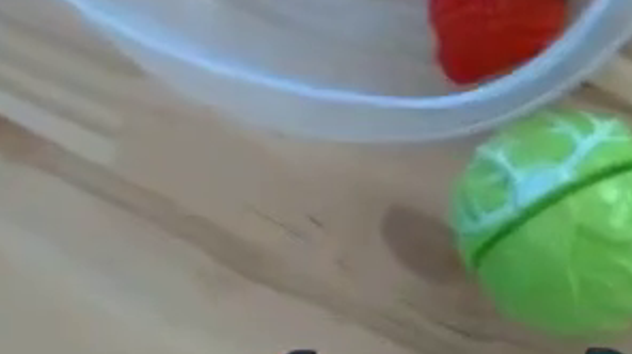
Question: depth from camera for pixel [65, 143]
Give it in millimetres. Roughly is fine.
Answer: 249

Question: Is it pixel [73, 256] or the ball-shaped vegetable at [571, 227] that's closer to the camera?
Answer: ball-shaped vegetable at [571, 227]

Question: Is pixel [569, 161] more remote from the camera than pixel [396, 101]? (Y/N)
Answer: N

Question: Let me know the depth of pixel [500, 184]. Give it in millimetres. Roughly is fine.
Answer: 147

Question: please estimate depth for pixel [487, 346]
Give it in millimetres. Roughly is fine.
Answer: 186

